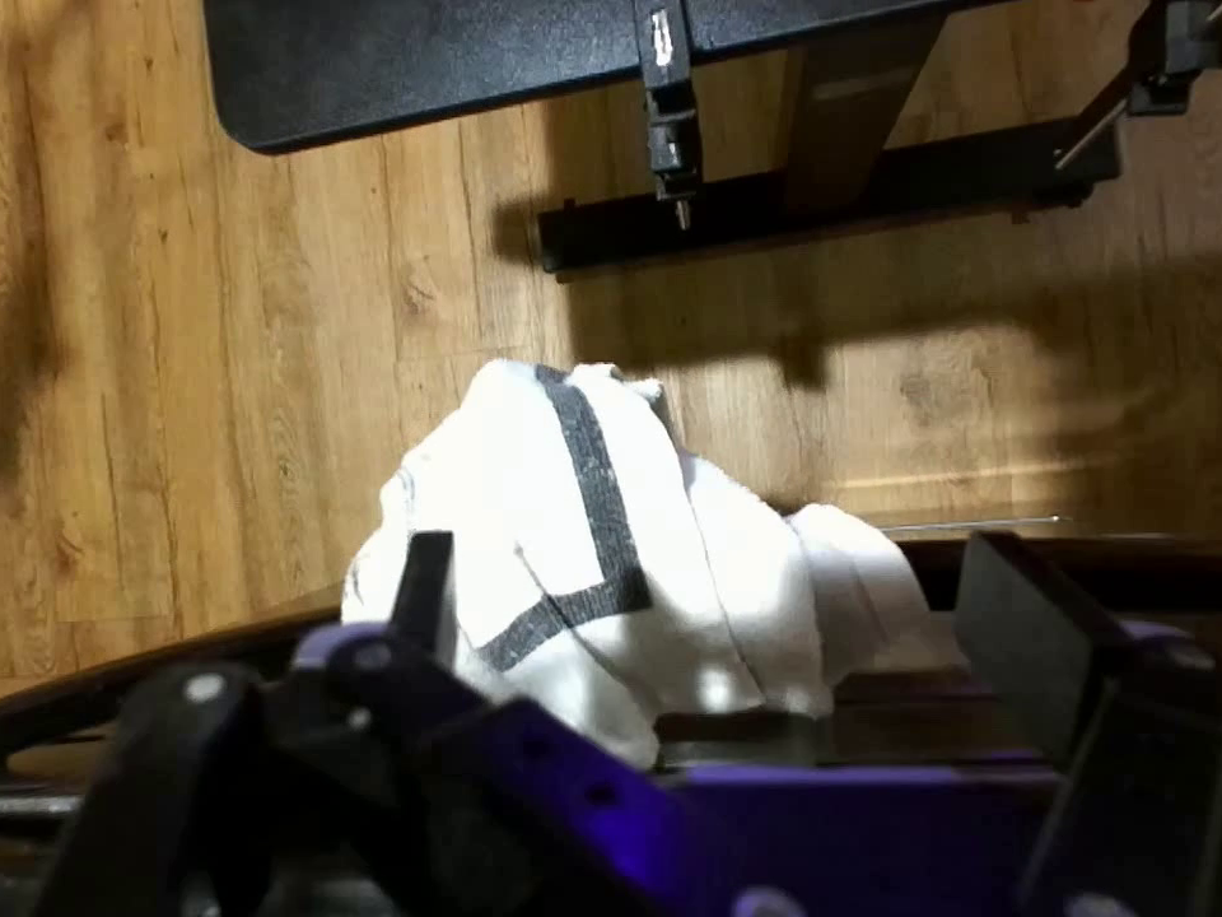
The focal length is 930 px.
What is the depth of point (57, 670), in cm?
133.8
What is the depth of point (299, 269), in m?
1.245
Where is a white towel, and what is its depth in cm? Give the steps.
Location: (656, 600)
Endpoints: (409, 453), (840, 677)
Size in pixels = sqrt((840 - 409)**2 + (677 - 453)**2) = 486 px
Actual size ~ 15.7 cm
Distance from the camera = focal length * actual size / size in pixels = 930 * 15.7 / 486 = 30.0 cm
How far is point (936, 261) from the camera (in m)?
1.075
